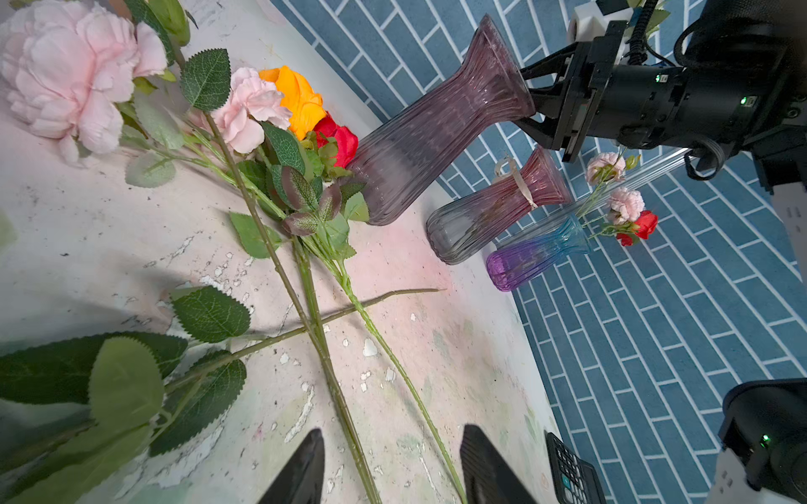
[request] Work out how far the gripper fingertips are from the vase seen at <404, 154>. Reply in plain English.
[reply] It measures 11.3 inches.
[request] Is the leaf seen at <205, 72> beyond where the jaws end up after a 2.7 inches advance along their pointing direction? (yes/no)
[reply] Yes
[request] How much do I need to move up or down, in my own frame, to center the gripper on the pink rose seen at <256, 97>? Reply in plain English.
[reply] It's 4.1 inches up.
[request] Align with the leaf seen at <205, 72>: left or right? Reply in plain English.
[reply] That's left.
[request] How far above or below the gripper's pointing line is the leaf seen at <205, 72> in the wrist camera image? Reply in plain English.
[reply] Approximately 4.6 inches up.
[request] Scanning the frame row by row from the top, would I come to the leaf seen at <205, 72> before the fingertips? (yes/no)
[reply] Yes.
